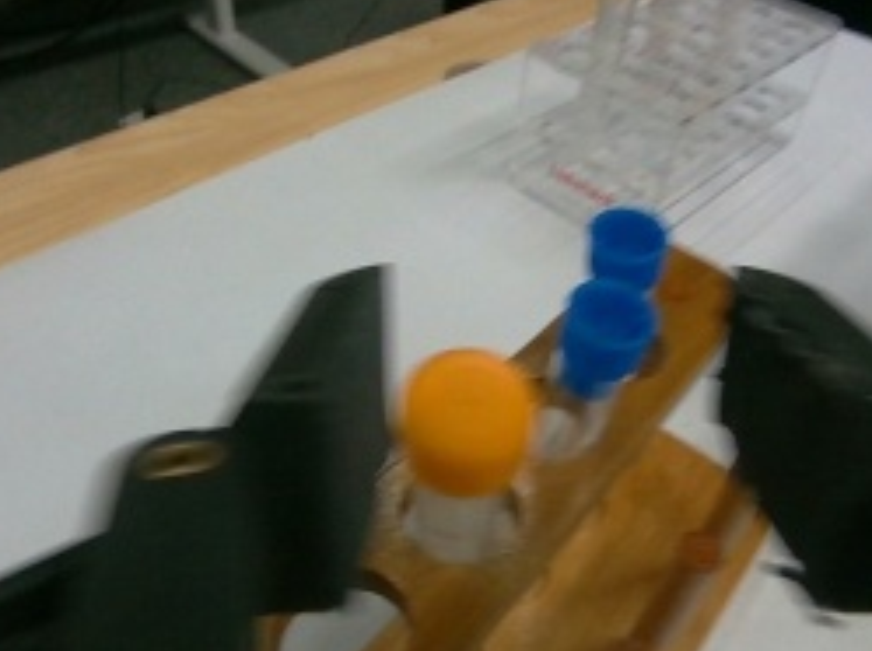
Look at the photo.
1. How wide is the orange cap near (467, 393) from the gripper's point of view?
1.8 cm
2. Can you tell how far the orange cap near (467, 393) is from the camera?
11.2 cm
